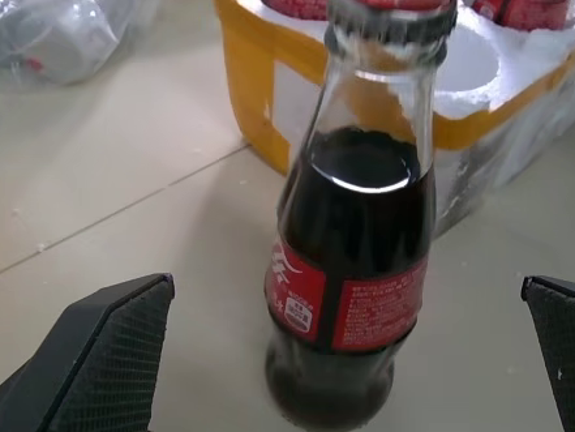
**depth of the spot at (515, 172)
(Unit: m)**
0.323

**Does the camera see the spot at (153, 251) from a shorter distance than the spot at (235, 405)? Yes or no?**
No

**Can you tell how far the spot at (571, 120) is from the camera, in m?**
0.355

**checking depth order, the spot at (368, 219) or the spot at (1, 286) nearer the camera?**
spot at (368, 219)

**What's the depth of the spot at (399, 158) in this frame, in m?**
0.138

